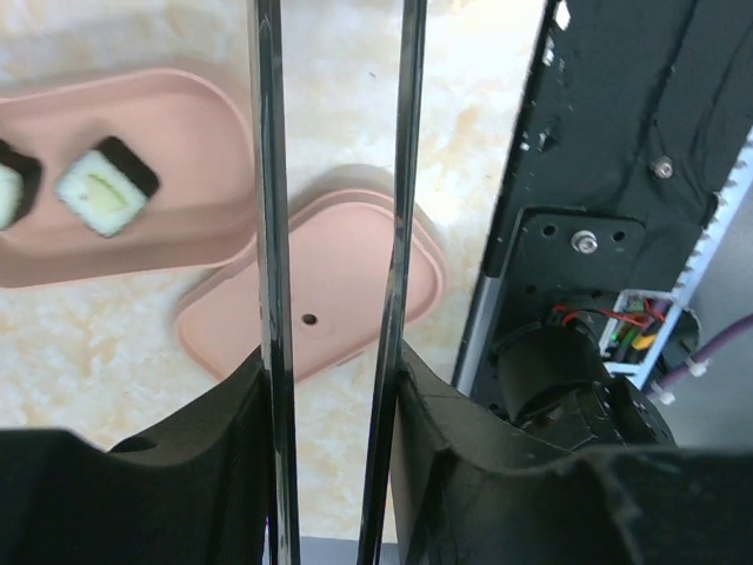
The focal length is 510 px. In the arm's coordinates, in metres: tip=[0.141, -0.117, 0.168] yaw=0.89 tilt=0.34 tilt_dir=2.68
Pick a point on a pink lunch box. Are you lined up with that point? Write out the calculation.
Pink lunch box: at (179, 130)
Spot straight below the gripper: (357, 171)
Gap right in the image ≈ -0.098 m
Gap up in the image ≈ 0.022 m
Image right, in the arm's axes = (cos(yaw), sin(yaw)) = (cos(0.89), sin(0.89)) = (0.629, 0.777)
Image up, in the arm's axes = (-sin(yaw), cos(yaw)) = (-0.777, 0.629)
Move = gap right · image right + gap up · image up = -0.098 · (0.629, 0.777) + 0.022 · (-0.777, 0.629) = (-0.079, -0.062) m
Target = tip + move = (0.141, -0.117) + (-0.079, -0.062) = (0.062, -0.179) m
Length of the move = √((-0.079)² + (-0.062)²) = 0.100 m
Lined up (within 0.02 m)? 0.100 ≥ 0.02, so no
